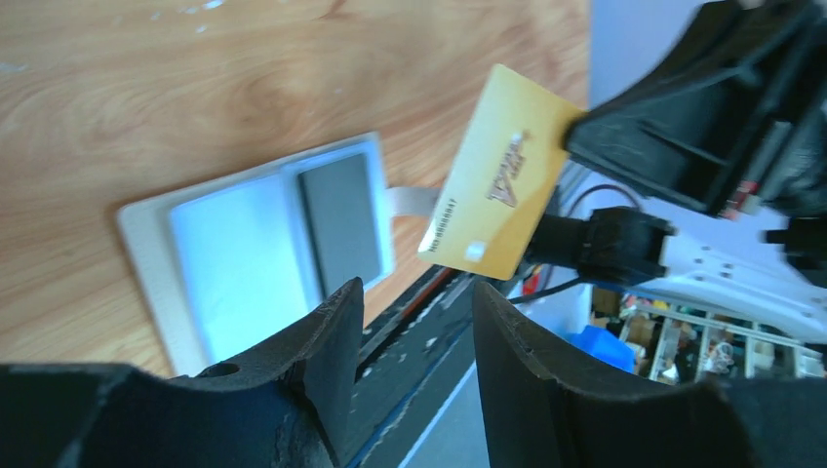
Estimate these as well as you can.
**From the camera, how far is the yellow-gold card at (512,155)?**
17.7 centimeters

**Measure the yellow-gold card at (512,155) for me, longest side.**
8.3 centimeters

